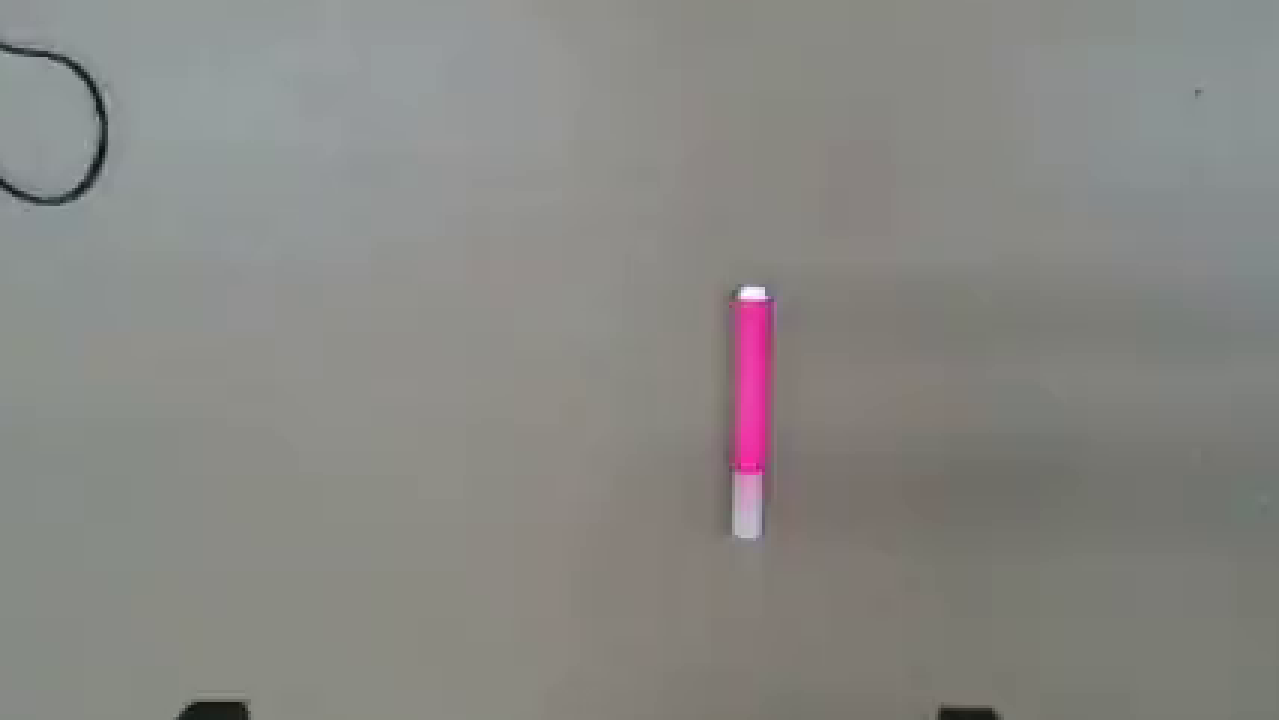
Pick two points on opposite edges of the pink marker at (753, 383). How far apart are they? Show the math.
Real size ≈ 13.3 cm
Endpoints: (753, 288), (753, 539)
Size in the image = 539 − 288 = 251 px
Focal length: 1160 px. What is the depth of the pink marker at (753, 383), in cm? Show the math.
Depth = focal length × real size / size in the image = 1160 × 13.3 / 251 = 61.5 cm
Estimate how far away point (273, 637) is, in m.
0.625
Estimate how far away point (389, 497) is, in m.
0.616
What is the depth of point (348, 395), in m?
0.608
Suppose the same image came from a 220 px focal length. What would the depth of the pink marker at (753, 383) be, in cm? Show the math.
Depth = focal length × real size / size in the image = 220 × 13.3 / 251 = 11.7 cm
